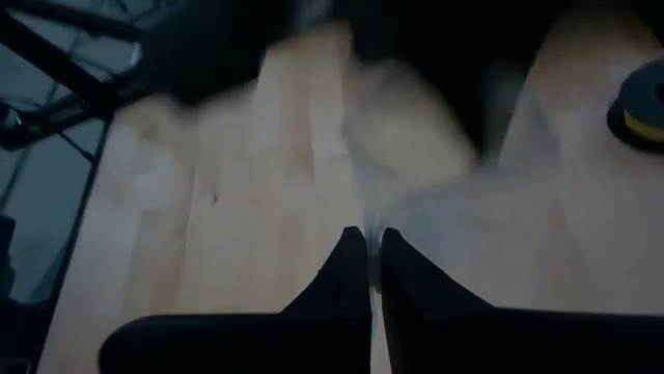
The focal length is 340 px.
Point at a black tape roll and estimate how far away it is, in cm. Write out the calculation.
Position in the image: (635, 117)
Opposite edges: (635, 71), (635, 148)
Span in pixels = 148 - 71 = 77 px
Actual span ≈ 6.1 cm
Distance from the camera = focal length × actual span / span in pixels = 340 × 6.1 / 77 = 26.9 cm
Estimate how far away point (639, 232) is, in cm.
24.6
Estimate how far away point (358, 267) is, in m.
0.075
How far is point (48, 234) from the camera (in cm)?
50.8
